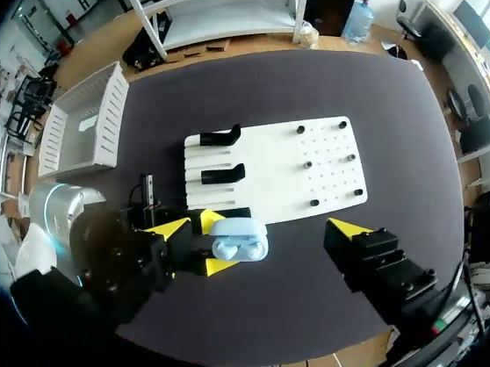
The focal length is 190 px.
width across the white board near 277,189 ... 0.158m
